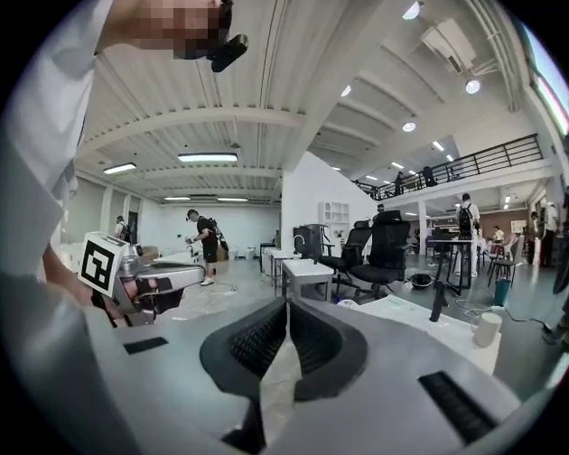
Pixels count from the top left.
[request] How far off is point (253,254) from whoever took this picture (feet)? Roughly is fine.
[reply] Approx. 19 ft
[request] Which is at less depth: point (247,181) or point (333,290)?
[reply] Point (333,290)
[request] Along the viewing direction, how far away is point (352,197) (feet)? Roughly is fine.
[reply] Approx. 14 ft
